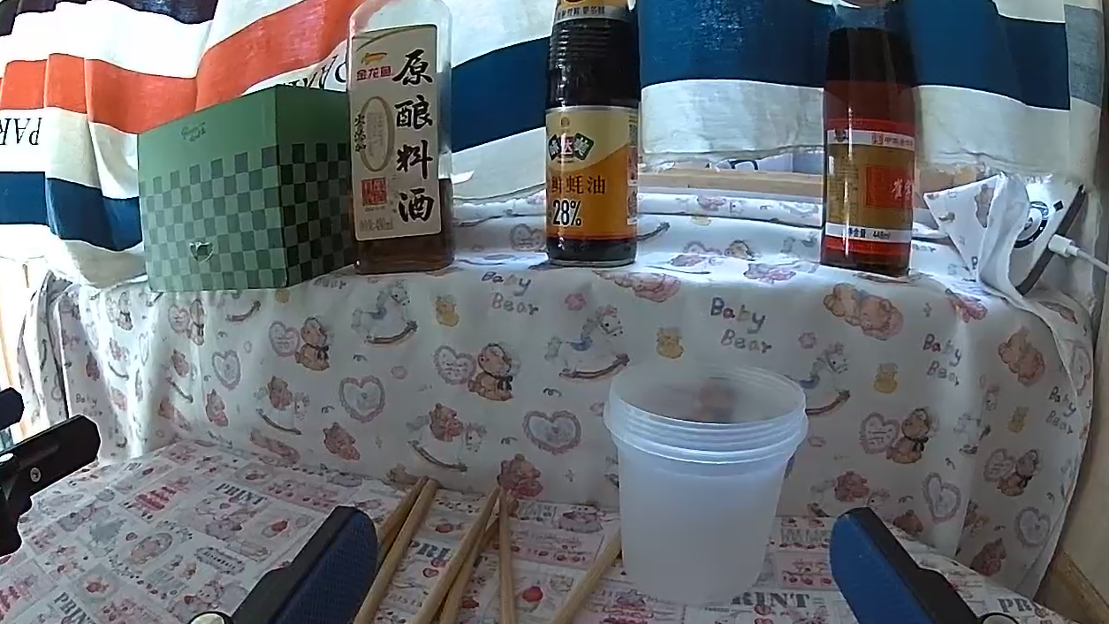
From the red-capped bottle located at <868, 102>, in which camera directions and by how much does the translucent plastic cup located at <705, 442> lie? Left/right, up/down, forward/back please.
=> Left: 4.9 inches / down: 7.7 inches / back: 2.7 inches.
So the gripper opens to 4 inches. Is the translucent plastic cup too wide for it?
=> No.
